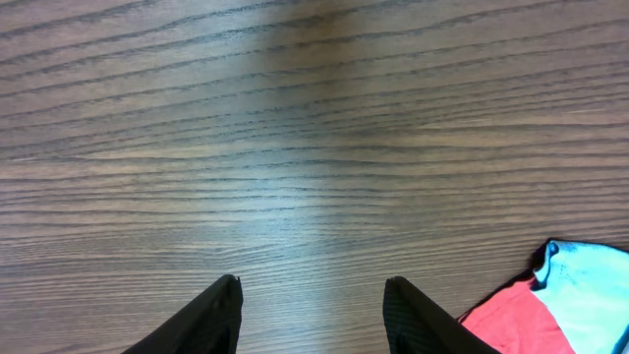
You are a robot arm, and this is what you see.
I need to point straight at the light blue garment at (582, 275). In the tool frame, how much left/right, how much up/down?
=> 0.179 m right / 0.076 m down
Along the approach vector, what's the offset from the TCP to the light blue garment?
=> 0.093 m
